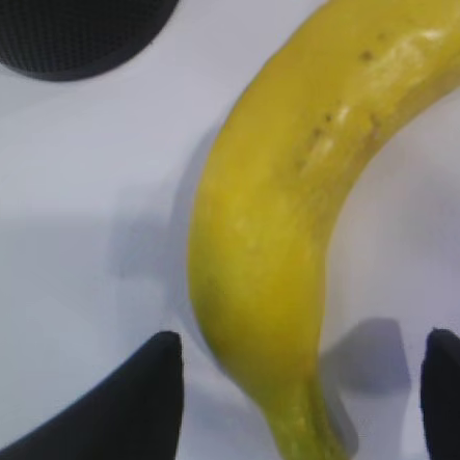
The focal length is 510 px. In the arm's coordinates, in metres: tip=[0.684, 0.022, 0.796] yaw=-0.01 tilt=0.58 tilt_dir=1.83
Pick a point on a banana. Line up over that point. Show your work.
Banana: at (292, 218)
Spot straight below the gripper: (301, 367)
Offset right in the image ≈ 0.001 m
Offset up in the image ≈ 0.033 m
Image right, in the arm's axes = (cos(yaw), sin(yaw)) = (cos(-0.01), sin(-0.01)) = (1.000, -0.010)
Image up, in the arm's axes = (-sin(yaw), cos(yaw)) = (0.010, 1.000)
Move = offset right × image right + offset up × image up = 0.001 × (1.000, -0.010) + 0.033 × (0.010, 1.000) = (0.001, 0.033) m
New position = tip + move = (0.684, 0.022) + (0.001, 0.033) = (0.685, 0.055) m
Distance to move = √(0.001² + 0.033²) = 0.033 m
Lined up before the move (within 0.02 m)? 0.033 ≥ 0.02, so no
